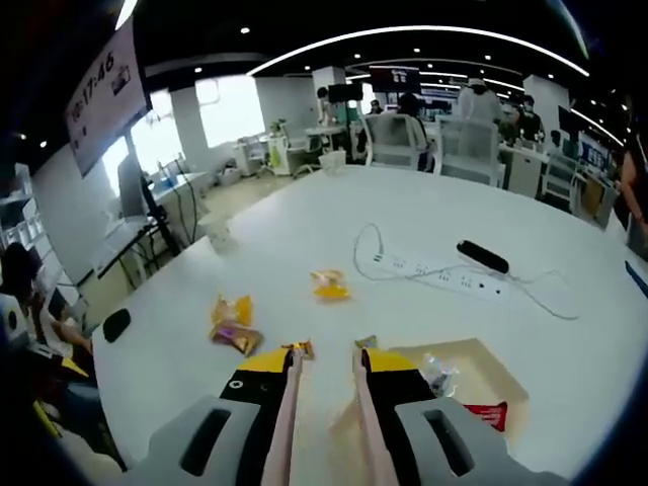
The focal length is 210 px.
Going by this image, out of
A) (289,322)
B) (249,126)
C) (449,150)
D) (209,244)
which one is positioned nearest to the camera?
(289,322)

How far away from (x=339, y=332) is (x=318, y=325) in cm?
3.3

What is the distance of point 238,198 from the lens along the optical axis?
3.185 meters

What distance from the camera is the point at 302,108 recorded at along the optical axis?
5389 millimetres

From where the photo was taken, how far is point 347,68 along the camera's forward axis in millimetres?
4726

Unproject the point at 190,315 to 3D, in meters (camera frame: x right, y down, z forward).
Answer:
(-0.256, 0.121, 0.327)

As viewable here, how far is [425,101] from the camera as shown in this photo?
455.9 cm

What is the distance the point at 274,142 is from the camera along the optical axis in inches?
135.21

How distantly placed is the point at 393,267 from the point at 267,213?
42.7cm

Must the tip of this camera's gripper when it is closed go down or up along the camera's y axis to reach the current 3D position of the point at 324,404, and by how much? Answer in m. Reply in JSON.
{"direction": "down", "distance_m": 0.119}

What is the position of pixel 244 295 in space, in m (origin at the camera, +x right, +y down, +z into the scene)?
(-0.150, 0.081, 0.359)

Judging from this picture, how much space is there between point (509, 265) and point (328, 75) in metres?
6.578

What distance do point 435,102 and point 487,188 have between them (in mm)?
6010

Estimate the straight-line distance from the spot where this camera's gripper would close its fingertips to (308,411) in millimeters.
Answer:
146

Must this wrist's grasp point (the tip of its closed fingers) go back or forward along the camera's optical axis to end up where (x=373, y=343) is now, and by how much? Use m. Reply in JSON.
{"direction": "forward", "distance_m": 0.123}

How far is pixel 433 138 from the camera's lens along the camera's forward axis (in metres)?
1.882

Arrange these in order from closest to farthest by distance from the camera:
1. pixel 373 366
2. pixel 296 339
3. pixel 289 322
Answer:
pixel 373 366, pixel 296 339, pixel 289 322

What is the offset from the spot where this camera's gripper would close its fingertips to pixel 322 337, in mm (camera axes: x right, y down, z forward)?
(-19, 64, 147)

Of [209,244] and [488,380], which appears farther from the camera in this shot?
[209,244]

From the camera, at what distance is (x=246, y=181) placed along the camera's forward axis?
157.69 inches

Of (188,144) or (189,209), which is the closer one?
(189,209)

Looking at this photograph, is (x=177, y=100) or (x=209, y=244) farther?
(x=177, y=100)

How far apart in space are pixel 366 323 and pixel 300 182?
68.9 cm

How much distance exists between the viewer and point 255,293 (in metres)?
0.360

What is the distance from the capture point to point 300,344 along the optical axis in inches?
10.30

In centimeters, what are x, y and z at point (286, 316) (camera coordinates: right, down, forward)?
(-6.4, 10.1, 31.1)

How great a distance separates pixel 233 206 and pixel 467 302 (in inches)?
127.84
